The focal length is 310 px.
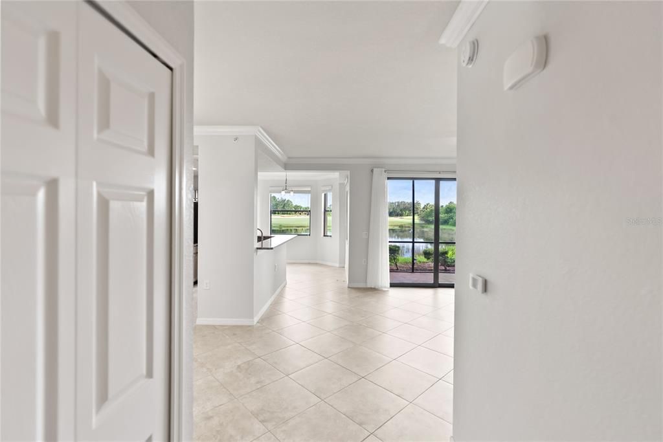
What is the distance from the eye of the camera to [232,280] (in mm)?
3908

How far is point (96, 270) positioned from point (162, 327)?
0.36m

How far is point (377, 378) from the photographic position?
270 centimetres

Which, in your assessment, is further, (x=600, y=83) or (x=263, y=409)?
(x=263, y=409)

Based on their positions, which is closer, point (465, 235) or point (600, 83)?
point (600, 83)

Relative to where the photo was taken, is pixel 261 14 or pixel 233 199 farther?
pixel 233 199

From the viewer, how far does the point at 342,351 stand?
3262 millimetres

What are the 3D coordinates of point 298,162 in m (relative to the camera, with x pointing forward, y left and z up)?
(5.96, 0.64, 1.14)

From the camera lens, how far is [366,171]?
235 inches

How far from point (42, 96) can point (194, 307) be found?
4589 millimetres

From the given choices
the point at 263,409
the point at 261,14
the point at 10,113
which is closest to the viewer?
the point at 10,113

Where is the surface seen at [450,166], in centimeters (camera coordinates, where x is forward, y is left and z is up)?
(599, -232, 106)

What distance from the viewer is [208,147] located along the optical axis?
3900 mm

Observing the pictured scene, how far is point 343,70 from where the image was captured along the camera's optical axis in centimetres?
221

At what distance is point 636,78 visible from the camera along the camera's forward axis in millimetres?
713

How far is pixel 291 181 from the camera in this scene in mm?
9109

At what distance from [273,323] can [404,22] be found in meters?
3.57

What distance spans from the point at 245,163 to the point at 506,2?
3168mm

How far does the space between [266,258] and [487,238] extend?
363cm

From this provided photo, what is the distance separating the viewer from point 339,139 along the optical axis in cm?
439

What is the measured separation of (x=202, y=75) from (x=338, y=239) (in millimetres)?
6582

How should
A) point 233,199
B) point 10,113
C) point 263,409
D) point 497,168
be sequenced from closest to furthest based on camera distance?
point 10,113 → point 497,168 → point 263,409 → point 233,199

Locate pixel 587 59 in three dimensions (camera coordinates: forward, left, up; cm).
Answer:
(85, -71, 45)
